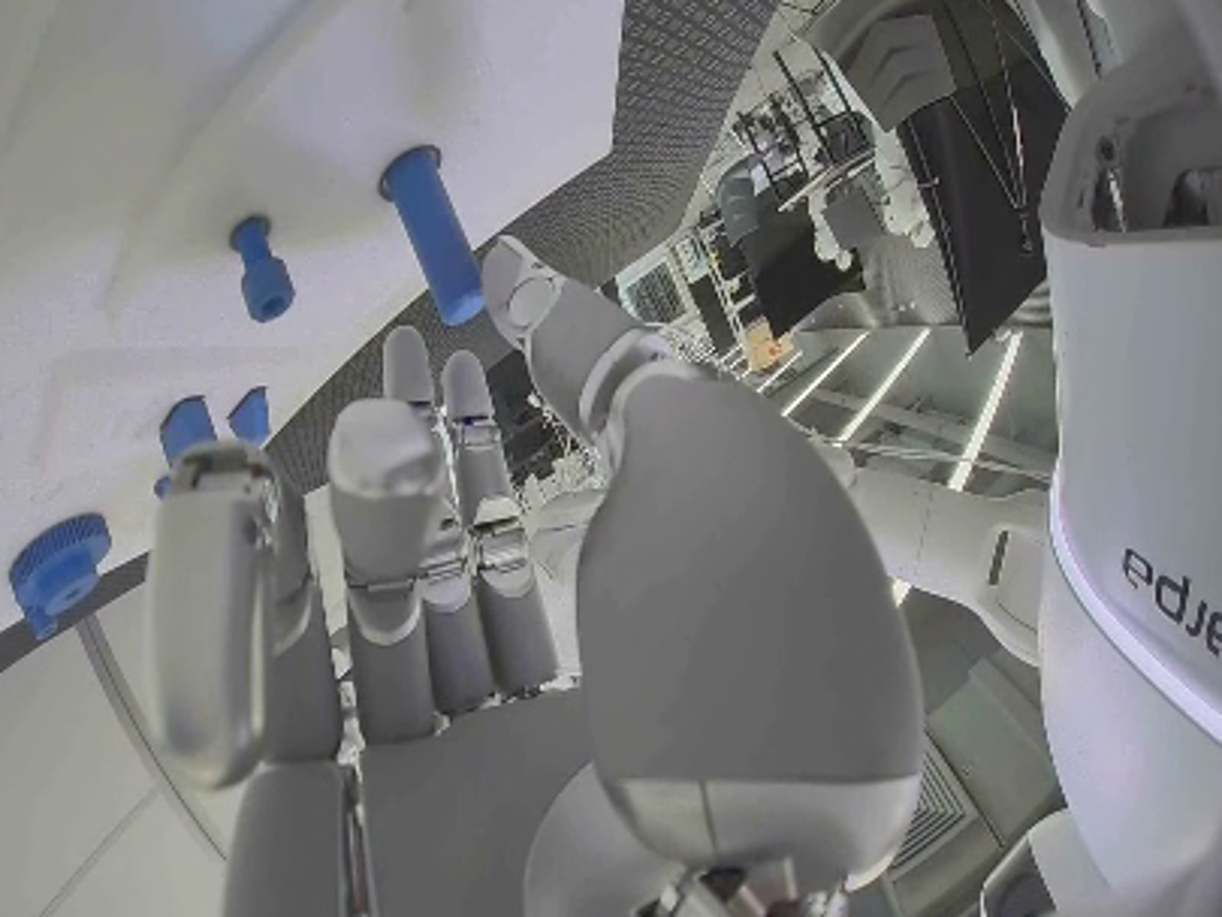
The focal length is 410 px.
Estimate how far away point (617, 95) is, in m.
0.159
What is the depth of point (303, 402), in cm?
23.0
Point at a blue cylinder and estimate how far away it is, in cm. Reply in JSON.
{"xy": [414, 182], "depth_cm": 10.6}
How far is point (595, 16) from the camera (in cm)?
10.3
